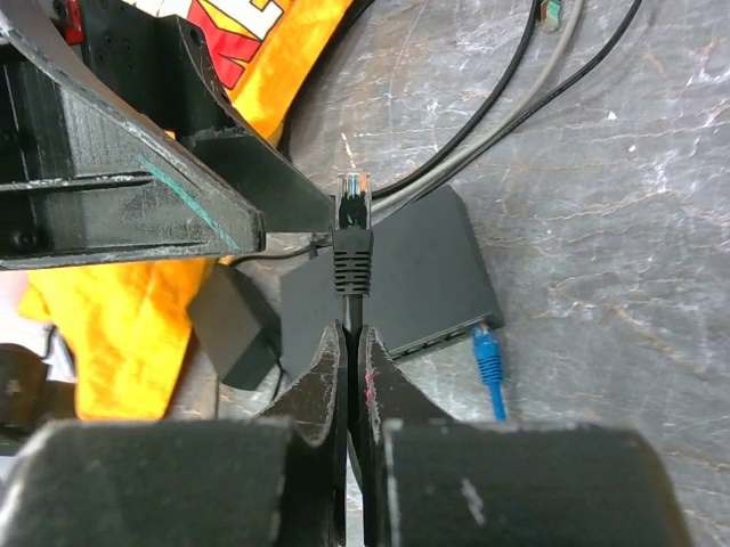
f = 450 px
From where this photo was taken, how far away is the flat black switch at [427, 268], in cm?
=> 28.6 cm
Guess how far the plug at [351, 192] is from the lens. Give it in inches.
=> 5.9 in
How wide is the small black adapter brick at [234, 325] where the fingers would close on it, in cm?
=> 6.8 cm
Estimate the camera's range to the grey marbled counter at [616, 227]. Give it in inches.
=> 9.9 in
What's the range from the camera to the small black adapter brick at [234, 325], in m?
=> 0.361 m
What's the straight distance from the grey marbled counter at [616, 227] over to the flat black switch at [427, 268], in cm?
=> 11.1 cm
